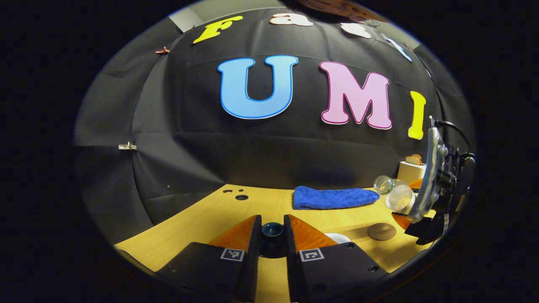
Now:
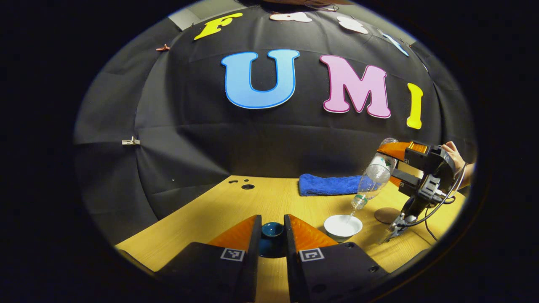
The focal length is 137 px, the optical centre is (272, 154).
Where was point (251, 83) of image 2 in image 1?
[247, 92]
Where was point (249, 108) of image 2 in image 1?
[244, 118]
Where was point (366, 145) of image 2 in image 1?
[364, 158]
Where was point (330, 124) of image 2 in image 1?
[328, 136]
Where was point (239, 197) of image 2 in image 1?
[234, 206]
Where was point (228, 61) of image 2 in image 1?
[225, 68]
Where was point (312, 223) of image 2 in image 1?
hidden
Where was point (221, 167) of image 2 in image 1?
[216, 176]
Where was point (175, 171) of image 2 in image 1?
[171, 178]
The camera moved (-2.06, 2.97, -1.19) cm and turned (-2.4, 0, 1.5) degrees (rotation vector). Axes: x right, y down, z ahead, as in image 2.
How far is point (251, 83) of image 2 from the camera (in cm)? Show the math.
In image 1: (247, 92)
Lens distortion: too large to triangulate
Estimated depth ≈ 46.4 cm
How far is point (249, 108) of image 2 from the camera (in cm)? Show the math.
In image 1: (244, 118)
Lens distortion: too large to triangulate
Estimated depth ≈ 50.8 cm
